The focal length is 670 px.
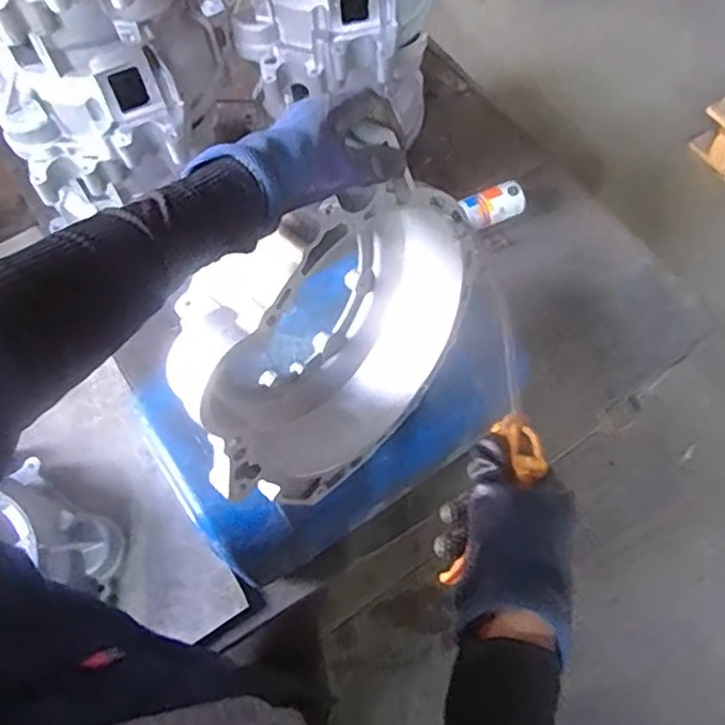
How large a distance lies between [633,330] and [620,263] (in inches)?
5.14

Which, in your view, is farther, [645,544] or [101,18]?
[645,544]

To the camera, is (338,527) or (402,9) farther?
(402,9)

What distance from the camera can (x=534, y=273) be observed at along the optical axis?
3.833 ft

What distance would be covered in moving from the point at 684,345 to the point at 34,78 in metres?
1.04

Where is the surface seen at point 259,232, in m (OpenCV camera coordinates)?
(-0.072, -0.091, 0.473)

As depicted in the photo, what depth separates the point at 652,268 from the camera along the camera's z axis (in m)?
1.15

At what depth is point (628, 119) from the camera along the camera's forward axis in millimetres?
1957

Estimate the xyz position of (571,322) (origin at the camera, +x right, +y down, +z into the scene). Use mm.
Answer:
(349, -67, 1123)

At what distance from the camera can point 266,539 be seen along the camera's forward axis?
0.79m

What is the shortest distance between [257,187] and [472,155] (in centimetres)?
94.8

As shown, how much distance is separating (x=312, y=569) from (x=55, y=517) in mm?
350

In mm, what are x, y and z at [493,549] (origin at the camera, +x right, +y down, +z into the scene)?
(78, 111, 399)

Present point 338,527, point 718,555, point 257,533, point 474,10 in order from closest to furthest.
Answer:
point 257,533 < point 338,527 < point 718,555 < point 474,10

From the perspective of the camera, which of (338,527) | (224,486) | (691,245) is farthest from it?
(691,245)

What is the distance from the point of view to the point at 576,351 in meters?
1.10

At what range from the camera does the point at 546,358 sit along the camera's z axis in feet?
3.61

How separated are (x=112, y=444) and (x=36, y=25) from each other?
58.0 cm

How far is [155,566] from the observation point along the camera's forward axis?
959 millimetres

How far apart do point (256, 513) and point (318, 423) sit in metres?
0.12

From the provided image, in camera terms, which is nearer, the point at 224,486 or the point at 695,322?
the point at 224,486

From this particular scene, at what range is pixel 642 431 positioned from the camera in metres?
1.52

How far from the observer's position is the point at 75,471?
1020 millimetres
